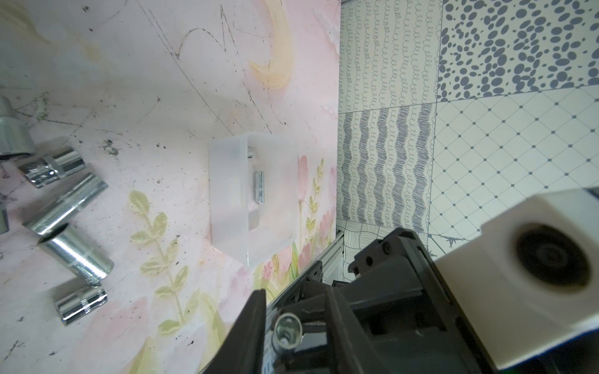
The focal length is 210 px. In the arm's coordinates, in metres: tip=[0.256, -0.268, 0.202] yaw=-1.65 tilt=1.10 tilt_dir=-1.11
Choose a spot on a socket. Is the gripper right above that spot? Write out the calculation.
Socket: at (288, 329)
Spot straight below the gripper: (119, 242)
Gap right in the image: about -0.004 m
Gap up in the image: about -0.010 m
Image right, in the arm's axes = (cos(yaw), sin(yaw)) = (cos(-1.65), sin(-1.65)) = (-0.079, -0.997)
Image up, in the arm's axes = (-sin(yaw), cos(yaw)) = (0.997, -0.079)
Move = gap right * image right + gap up * image up = -0.004 * (-0.079, -0.997) + (-0.010) * (0.997, -0.079) = (-0.010, 0.005) m
Target = tip + move = (0.256, -0.268) + (-0.010, 0.005) = (0.246, -0.263) m
Distance to move = sqrt((-0.010)^2 + 0.005^2) = 0.011 m
Lined up (within 0.02 m)? 0.011 < 0.02, so yes
